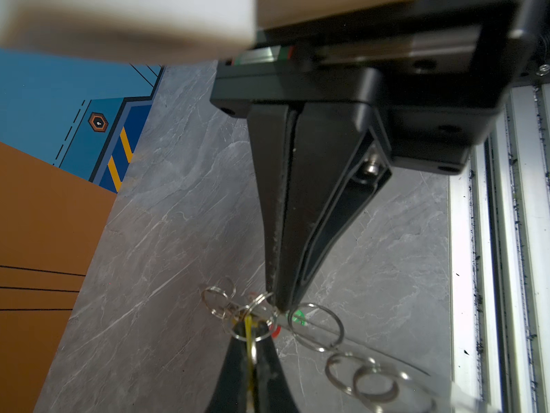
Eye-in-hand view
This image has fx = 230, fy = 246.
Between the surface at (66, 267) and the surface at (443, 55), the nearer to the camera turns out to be the surface at (443, 55).
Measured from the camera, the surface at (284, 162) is 8.6 centimetres away.
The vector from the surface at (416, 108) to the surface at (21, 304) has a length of 68.6 centimetres.
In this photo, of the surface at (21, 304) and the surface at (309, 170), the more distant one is the surface at (21, 304).
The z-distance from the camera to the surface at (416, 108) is 8.0 centimetres.
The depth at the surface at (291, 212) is 8.7 centimetres.
